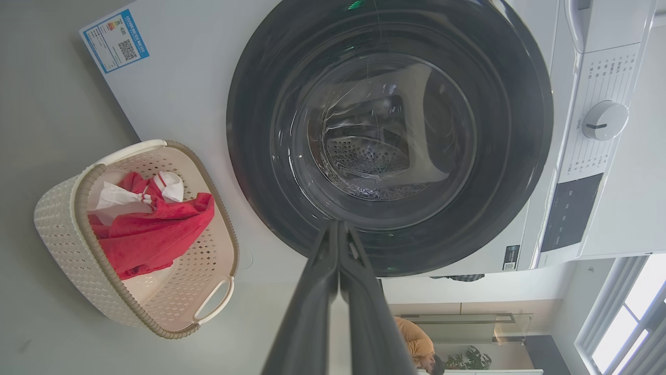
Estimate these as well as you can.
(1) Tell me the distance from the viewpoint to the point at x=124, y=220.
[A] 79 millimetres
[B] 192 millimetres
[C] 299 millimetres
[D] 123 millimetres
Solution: C
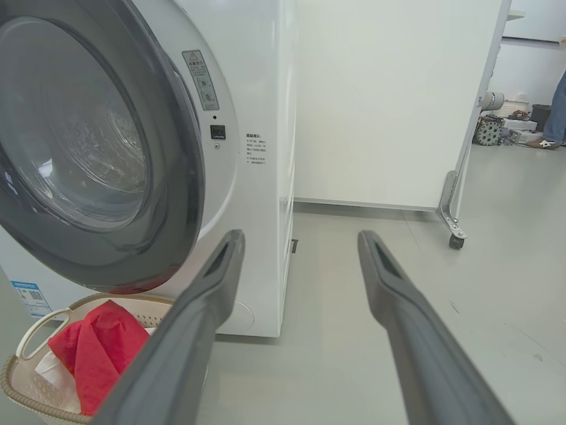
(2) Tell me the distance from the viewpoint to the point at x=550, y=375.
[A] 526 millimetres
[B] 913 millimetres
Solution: A
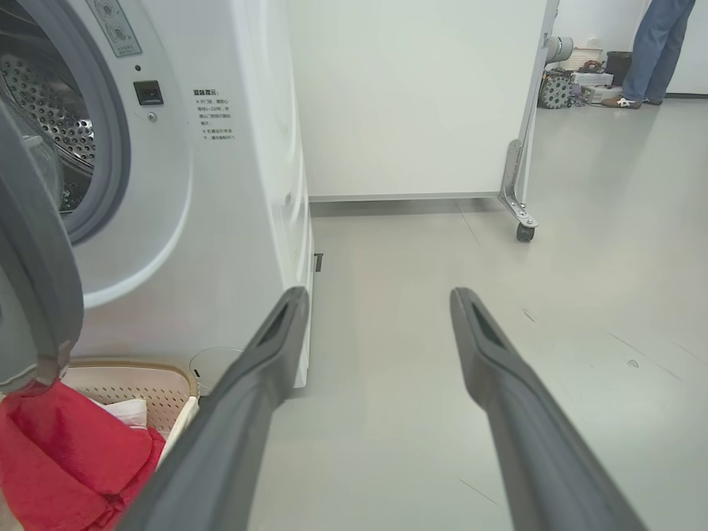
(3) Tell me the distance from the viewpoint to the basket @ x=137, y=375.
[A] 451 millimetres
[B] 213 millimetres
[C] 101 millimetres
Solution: A
